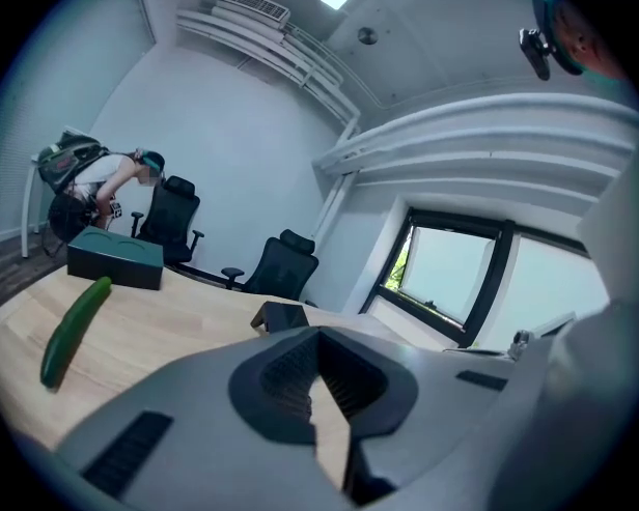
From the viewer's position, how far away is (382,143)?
105.3 centimetres

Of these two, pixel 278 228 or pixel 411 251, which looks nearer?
pixel 411 251

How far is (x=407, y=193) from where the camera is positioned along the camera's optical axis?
1.18m

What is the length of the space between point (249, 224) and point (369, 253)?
132.2cm

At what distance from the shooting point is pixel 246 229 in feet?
5.47

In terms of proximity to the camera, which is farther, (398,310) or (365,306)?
(365,306)

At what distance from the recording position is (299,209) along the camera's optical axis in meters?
1.91

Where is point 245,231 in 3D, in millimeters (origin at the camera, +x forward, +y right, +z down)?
(1666, -843, -271)

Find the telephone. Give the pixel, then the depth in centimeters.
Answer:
(280, 315), 33.4 centimeters

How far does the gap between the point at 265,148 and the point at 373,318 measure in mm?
1952

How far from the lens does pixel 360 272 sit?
1.30 m

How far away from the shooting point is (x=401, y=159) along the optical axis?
1.02 meters

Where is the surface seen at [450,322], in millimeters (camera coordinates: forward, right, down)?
(840, 890, 461)

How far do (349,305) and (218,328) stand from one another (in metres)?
1.16

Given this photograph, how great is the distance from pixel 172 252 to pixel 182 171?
88.4 centimetres

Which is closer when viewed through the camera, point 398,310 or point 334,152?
point 398,310

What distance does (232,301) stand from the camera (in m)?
0.42

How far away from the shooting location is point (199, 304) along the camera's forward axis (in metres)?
0.33
